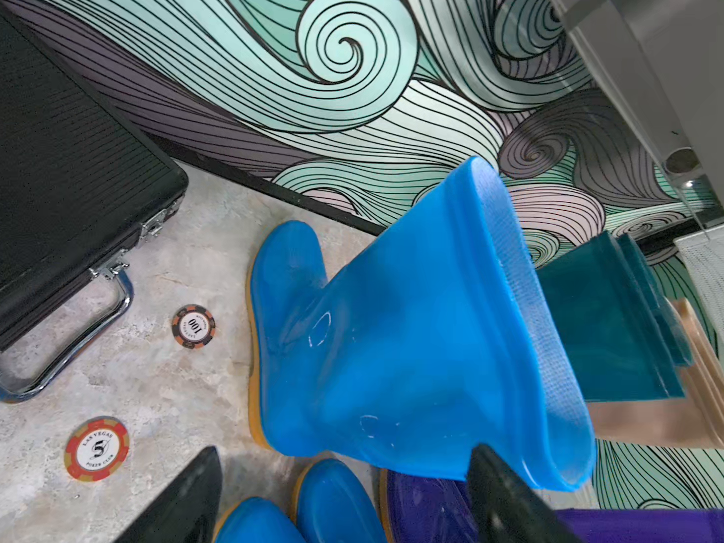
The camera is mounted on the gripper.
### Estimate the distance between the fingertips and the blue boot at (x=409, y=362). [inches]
3.8

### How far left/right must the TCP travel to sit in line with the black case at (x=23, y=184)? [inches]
9.1 to the left

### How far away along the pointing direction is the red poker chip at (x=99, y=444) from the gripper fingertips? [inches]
4.2

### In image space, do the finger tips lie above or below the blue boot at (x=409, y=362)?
below

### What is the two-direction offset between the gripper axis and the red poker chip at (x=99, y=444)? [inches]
7.4 to the left, then 5.5 down

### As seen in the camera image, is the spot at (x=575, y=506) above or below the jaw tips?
below

